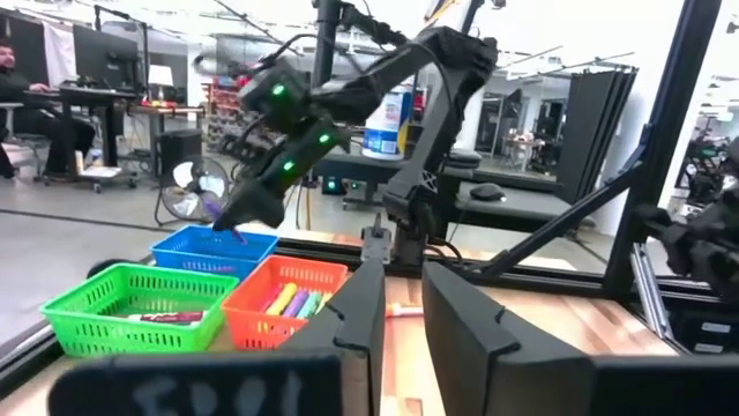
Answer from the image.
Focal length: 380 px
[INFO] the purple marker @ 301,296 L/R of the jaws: left
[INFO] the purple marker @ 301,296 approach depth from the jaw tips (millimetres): 323
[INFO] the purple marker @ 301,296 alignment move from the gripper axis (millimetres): 103 left; 214 down
